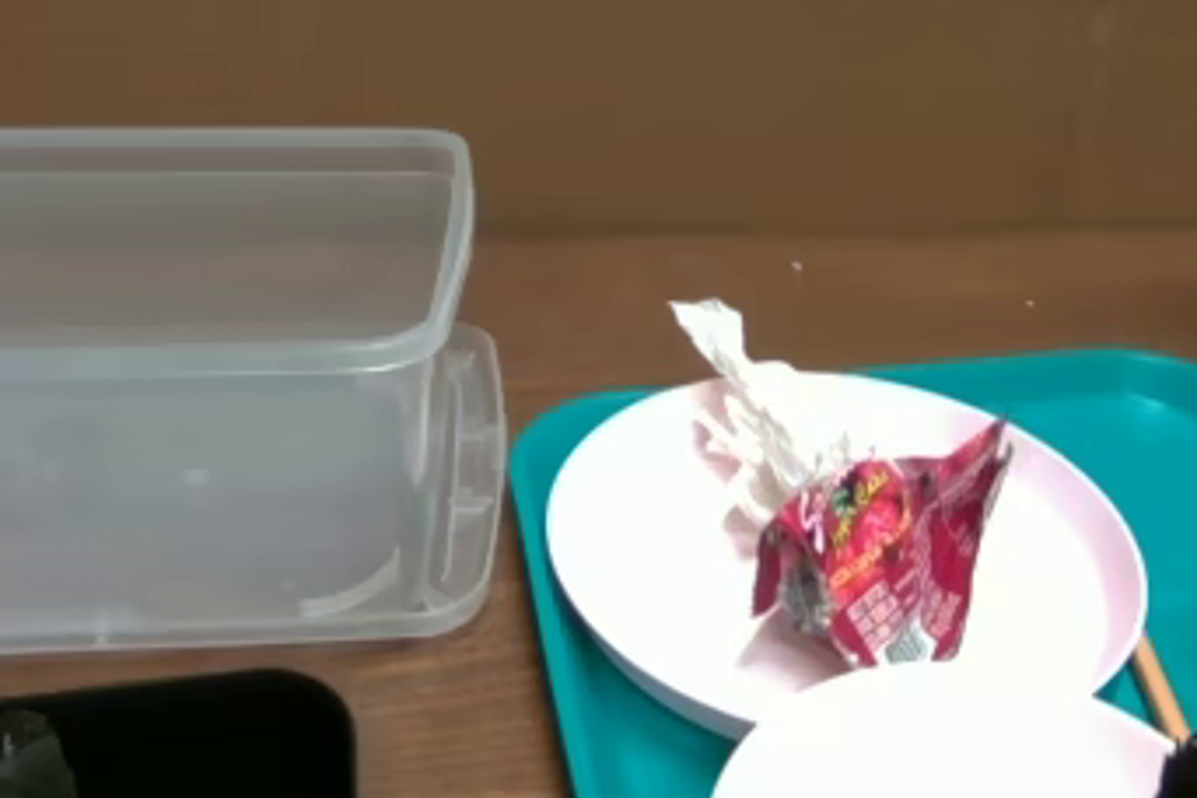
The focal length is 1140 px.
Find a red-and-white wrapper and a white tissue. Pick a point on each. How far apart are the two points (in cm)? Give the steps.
Red-and-white wrapper: pixel (869, 547), depth ≈ 32.8 cm
White tissue: pixel (775, 439), depth ≈ 40.2 cm
Offset in the image plane ≈ 3.2 cm
Depth offset = 40.2 − 32.8 = 7.4 cm
Distance = √(offset in the image plane² + depth offset²) = √(3.2² + 7.4²) = 8.1 cm
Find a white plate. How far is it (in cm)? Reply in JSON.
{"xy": [652, 551], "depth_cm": 37.4}
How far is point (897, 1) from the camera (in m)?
0.569
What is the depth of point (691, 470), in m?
0.412
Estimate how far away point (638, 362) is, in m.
0.498
